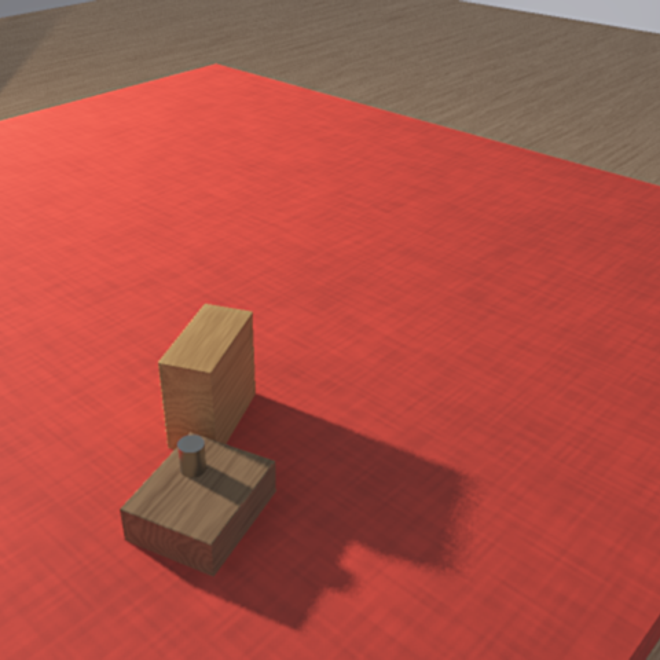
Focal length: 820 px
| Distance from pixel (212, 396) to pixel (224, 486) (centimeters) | 5.5 |
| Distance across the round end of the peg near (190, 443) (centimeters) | 1.5 |
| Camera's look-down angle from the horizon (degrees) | 33 |
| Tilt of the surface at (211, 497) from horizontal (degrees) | 0 |
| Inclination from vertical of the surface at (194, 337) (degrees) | 90 |
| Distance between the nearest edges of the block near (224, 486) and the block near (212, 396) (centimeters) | 0.7 |
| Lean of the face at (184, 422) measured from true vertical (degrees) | 0 |
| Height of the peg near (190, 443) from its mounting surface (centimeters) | 1.8 |
